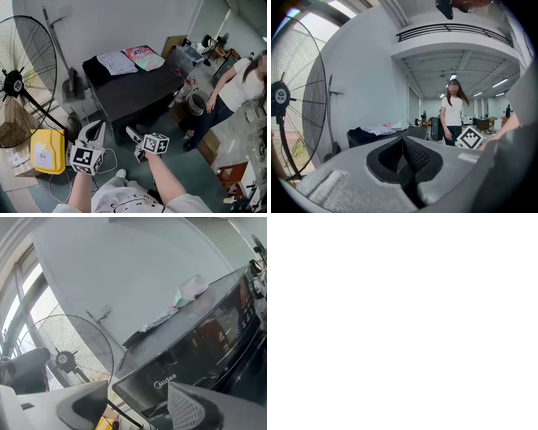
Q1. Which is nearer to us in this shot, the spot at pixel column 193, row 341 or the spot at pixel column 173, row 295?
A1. spot at pixel column 193, row 341

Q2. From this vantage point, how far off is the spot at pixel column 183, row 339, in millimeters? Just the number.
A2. 142

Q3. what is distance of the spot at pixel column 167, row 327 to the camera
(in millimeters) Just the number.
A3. 277

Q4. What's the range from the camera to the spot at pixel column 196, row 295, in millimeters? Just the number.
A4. 348

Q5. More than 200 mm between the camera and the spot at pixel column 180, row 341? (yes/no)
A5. no

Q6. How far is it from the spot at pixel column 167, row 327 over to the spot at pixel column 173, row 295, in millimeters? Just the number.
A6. 776

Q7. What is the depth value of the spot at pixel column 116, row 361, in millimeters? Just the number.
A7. 827

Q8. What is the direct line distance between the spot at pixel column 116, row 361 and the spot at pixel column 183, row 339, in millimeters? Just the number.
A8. 806

